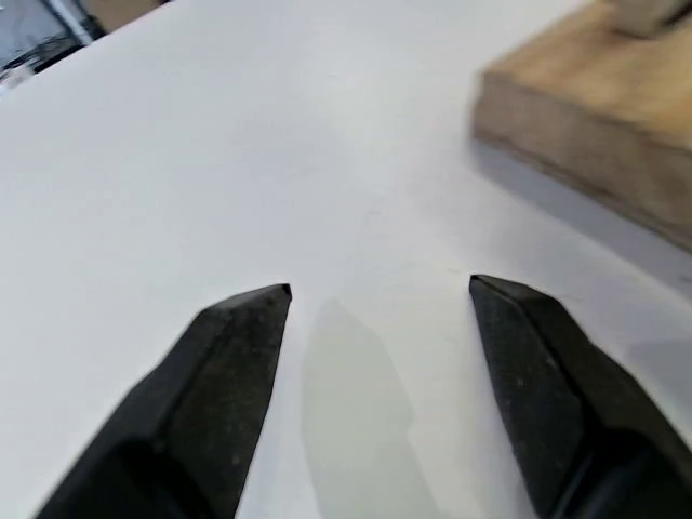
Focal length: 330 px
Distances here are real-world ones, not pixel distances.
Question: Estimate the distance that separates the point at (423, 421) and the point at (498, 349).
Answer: About 3.0cm

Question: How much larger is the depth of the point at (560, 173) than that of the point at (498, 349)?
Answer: About 4.2cm

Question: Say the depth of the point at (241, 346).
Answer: About 7.0cm

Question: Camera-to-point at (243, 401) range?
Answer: About 7.0cm

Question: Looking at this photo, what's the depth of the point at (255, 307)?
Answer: About 7.7cm

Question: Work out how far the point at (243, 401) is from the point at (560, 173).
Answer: About 12.7cm

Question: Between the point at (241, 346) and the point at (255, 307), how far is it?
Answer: About 1.1cm

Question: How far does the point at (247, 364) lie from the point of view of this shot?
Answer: About 7.1cm

